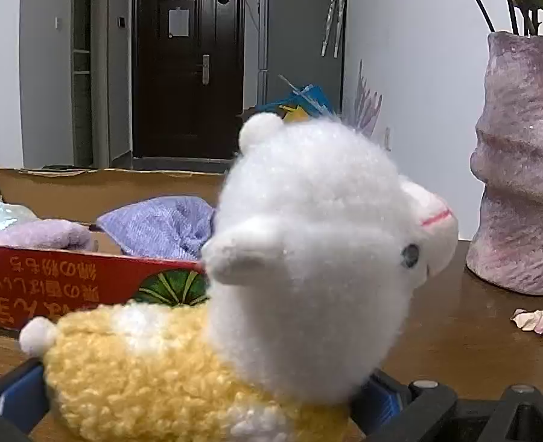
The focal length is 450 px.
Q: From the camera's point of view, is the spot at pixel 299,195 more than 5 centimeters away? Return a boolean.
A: true
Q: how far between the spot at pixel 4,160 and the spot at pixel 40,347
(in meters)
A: 2.921 meters
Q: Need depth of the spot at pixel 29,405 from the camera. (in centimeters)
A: 9.3 centimeters
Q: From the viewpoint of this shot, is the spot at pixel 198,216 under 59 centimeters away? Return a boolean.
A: true
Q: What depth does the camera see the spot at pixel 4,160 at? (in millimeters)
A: 2495 millimeters
